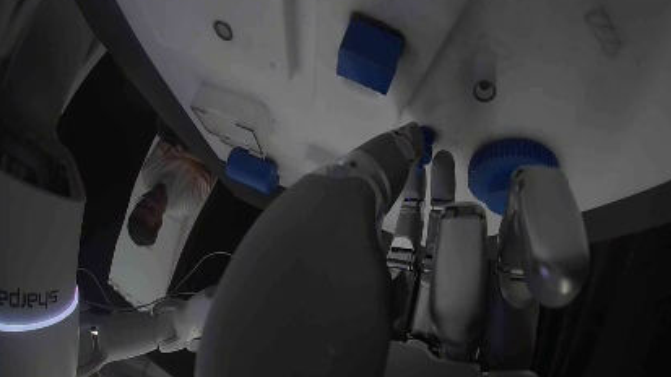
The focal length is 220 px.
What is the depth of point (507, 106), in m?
0.086
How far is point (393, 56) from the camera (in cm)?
7.2
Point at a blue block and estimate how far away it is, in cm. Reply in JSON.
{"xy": [369, 54], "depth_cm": 7.0}
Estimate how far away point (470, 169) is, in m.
0.125
